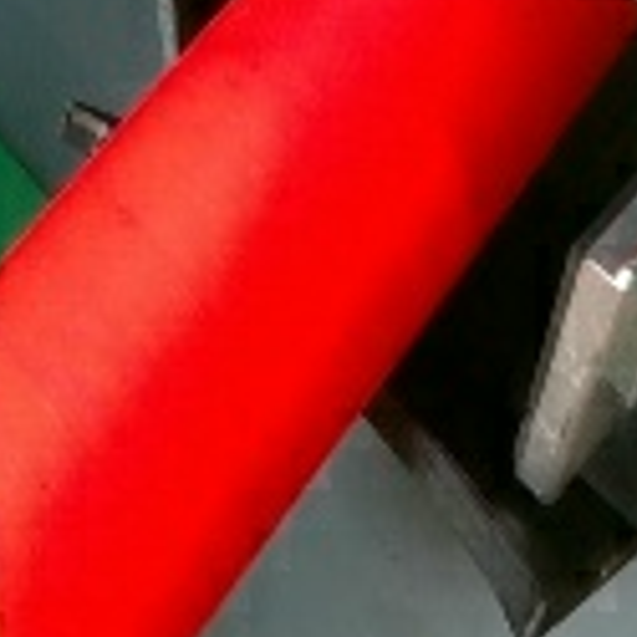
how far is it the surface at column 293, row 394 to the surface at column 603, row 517 Straight line: 84 mm.
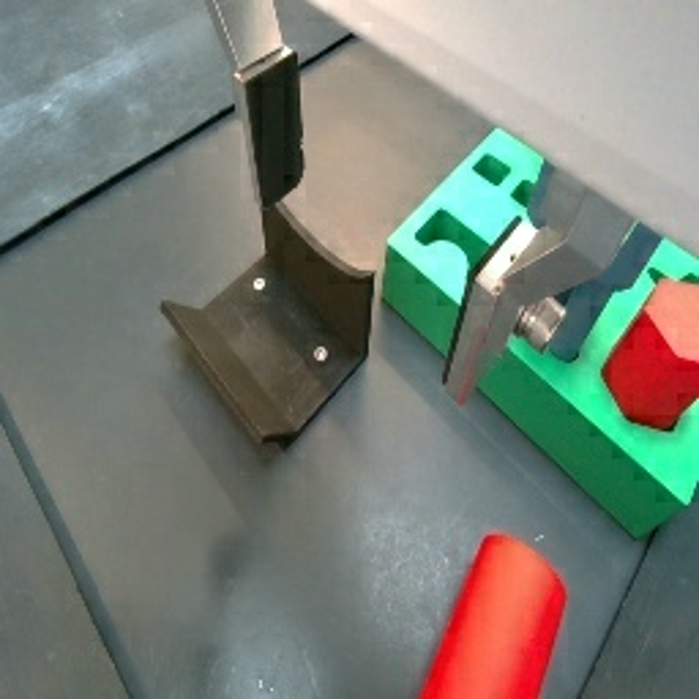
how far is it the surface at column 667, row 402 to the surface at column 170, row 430 Straight line: 325 mm.
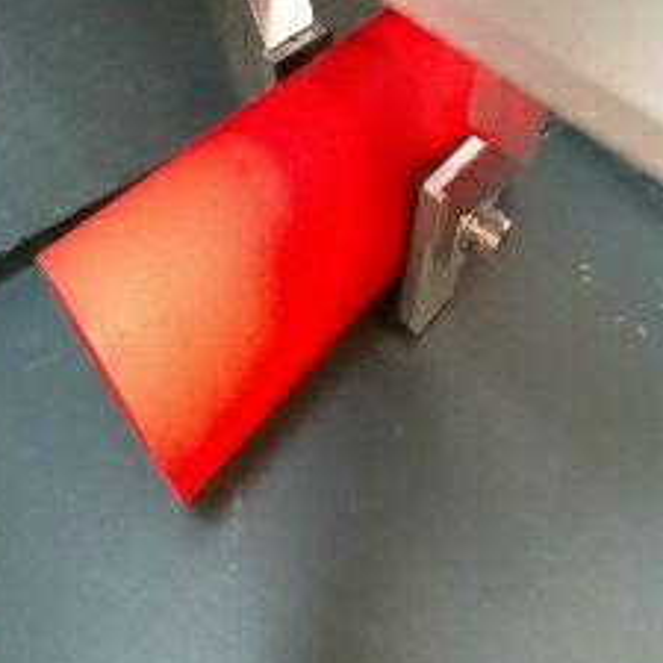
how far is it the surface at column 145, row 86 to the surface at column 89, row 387 Straight line: 77 mm.
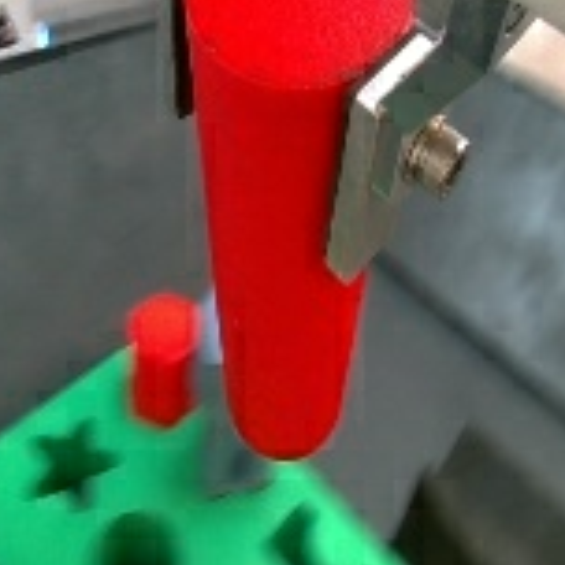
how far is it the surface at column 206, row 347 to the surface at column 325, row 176 Straight line: 204 mm.
